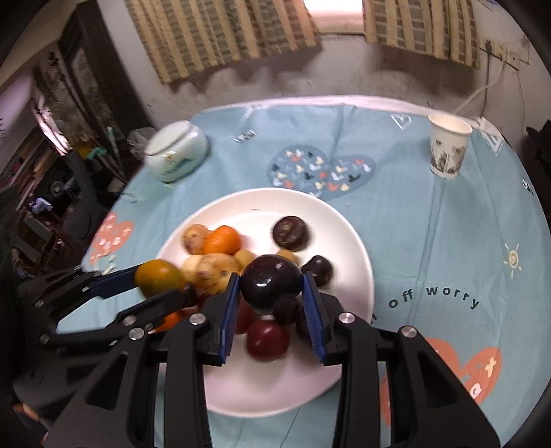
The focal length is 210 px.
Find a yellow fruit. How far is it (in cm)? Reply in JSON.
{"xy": [155, 277], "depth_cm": 13.6}
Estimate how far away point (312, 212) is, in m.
0.235
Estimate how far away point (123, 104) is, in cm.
99.7
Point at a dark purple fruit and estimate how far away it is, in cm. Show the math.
Position in the image: (270, 277)
Endpoints: (245, 299), (294, 264)
Apparent size = √((294 - 245)² + (299 - 264)²) = 60 px
Real size ≈ 3.4 cm
Depth = focal length · real size / apparent size = 210 · 3.4 / 60 = 11.9 cm
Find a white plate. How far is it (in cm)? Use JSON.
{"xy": [245, 388], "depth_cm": 15.7}
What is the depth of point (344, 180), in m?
0.282
